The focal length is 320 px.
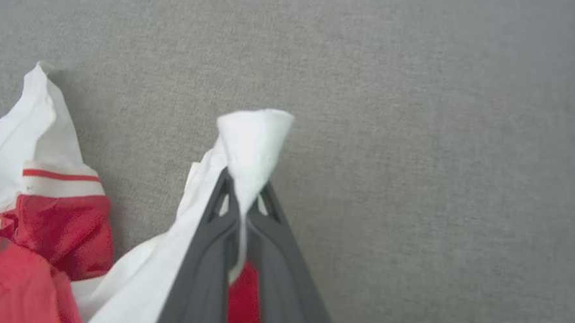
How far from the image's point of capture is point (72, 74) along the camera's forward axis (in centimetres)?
22.4

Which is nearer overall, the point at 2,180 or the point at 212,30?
the point at 2,180

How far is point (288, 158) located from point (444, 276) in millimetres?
115

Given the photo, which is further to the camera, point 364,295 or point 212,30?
point 212,30

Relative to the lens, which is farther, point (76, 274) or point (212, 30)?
point (212, 30)

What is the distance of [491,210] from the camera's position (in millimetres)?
213

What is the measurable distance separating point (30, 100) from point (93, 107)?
0.04 metres

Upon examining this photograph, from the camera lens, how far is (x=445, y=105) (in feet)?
0.77

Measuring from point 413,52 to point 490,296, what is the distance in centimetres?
17.0

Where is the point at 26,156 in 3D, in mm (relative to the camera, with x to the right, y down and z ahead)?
(-174, -3, 185)

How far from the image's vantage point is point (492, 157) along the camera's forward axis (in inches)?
8.86

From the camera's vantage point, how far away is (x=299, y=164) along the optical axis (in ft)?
0.69

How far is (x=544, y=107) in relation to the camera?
24.2 cm

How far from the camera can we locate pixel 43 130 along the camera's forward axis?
0.19 m

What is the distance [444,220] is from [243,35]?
0.627ft

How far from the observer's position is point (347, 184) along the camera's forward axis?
0.688 feet

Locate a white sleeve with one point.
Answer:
(254, 133)

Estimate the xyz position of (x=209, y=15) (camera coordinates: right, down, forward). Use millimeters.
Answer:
(-64, -120, 250)
